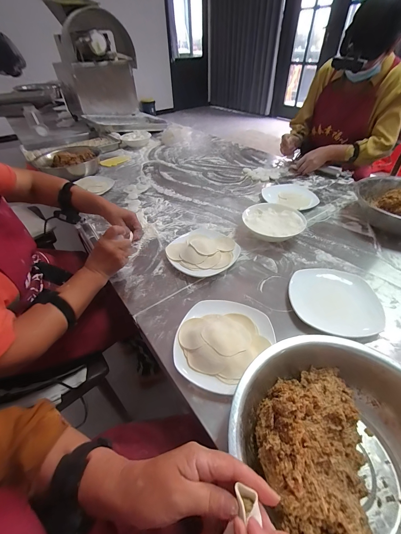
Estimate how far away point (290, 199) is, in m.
0.842
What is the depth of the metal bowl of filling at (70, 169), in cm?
114.7
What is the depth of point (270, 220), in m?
0.667
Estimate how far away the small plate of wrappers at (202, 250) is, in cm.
64.9
